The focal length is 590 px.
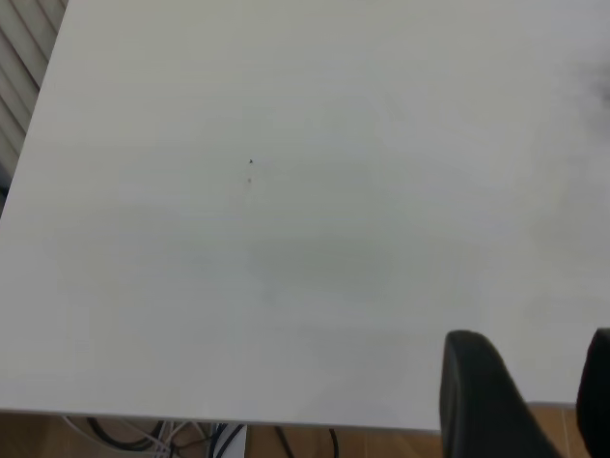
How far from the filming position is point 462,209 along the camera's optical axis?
0.53 metres

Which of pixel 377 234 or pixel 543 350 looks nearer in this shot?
pixel 543 350

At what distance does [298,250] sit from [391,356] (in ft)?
0.39

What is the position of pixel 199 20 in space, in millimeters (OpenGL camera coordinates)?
(-112, 222, -639)

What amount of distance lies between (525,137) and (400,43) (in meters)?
0.16

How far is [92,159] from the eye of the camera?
55.9cm

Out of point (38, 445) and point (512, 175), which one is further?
point (38, 445)

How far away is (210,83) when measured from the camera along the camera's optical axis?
59.9cm

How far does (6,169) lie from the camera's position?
0.70 metres

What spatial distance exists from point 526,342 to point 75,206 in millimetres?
401

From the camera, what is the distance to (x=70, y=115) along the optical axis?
584 mm

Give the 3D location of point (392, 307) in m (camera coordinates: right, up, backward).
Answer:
(0.072, -0.065, -0.484)

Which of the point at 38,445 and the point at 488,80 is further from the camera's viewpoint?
the point at 38,445

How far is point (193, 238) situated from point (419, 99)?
25.9cm

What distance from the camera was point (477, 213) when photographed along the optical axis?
0.52m

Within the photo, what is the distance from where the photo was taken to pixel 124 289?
0.50 meters

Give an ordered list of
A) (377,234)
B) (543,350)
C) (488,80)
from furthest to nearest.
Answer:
(488,80), (377,234), (543,350)

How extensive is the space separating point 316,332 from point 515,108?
0.975 feet

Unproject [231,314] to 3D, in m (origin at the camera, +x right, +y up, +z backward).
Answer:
(-0.061, -0.070, -0.485)

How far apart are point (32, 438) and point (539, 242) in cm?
140.7

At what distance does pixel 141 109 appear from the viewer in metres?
0.58

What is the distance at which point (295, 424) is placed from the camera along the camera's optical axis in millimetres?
444

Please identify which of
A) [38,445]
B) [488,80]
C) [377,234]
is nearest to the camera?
[377,234]
